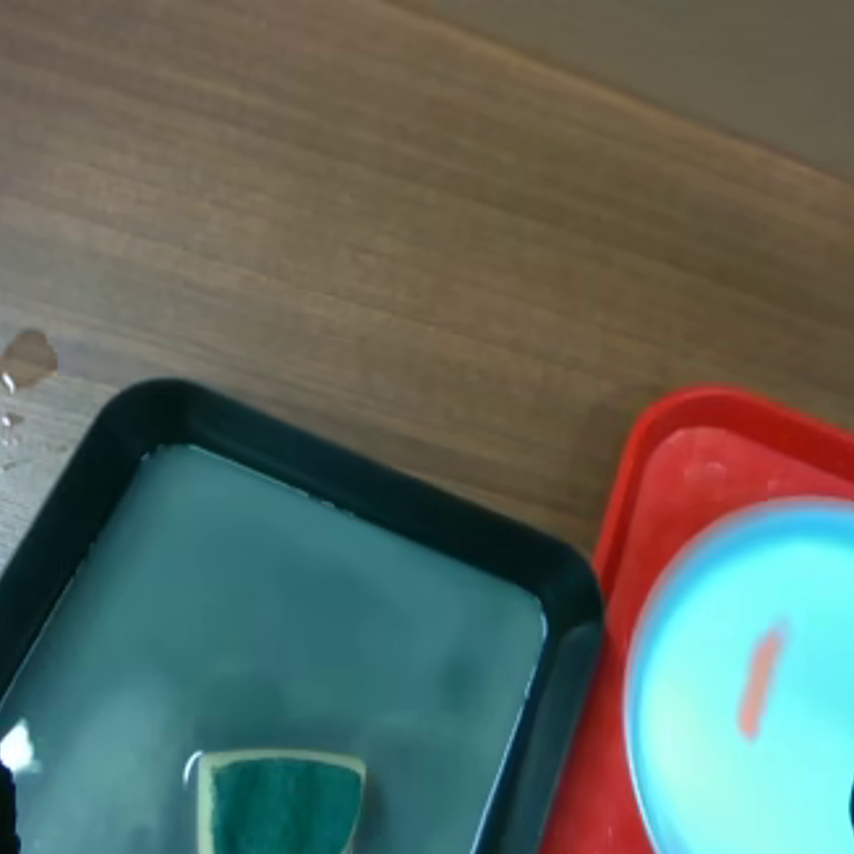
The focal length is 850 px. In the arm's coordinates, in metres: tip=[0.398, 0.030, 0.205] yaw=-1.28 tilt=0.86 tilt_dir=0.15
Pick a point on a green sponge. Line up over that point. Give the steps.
Green sponge: at (280, 795)
Going straight down, the gripper lands at: (326, 804)
Offset right in the image: about -0.014 m
Offset up in the image: about 0.002 m
Image right, in the arm's axes = (cos(yaw), sin(yaw)) = (cos(-1.28), sin(-1.28)) = (0.287, -0.958)
Image up, in the arm's axes = (-sin(yaw), cos(yaw)) = (0.958, 0.287)
Move = offset right * image right + offset up * image up = -0.014 * (0.287, -0.958) + 0.002 * (0.958, 0.287) = (-0.002, 0.014) m
Target = tip + move = (0.398, 0.030) + (-0.002, 0.014) = (0.396, 0.044) m
Length of the move = sqrt((-0.002)^2 + 0.014^2) = 0.014 m
Lined up to begin with (within 0.02 m)? 0.014 < 0.02, so yes
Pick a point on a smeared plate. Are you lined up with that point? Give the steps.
Smeared plate: at (826, 628)
Going straight down, the gripper lands at: (326, 804)
Offset right in the image: about 0.201 m
Offset up in the image: about 0.070 m
Image right, in the arm's axes = (cos(yaw), sin(yaw)) = (cos(-1.28), sin(-1.28)) = (0.287, -0.958)
Image up, in the arm's axes = (-sin(yaw), cos(yaw)) = (0.958, 0.287)
Move = offset right * image right + offset up * image up = 0.201 * (0.287, -0.958) + 0.070 * (0.958, 0.287) = (0.125, -0.172) m
Target = tip + move = (0.398, 0.030) + (0.125, -0.172) = (0.523, -0.142) m
Length of the move = sqrt(0.125^2 + (-0.172)^2) = 0.213 m
Lined up (within 0.02 m)? 0.213 >= 0.02, so no
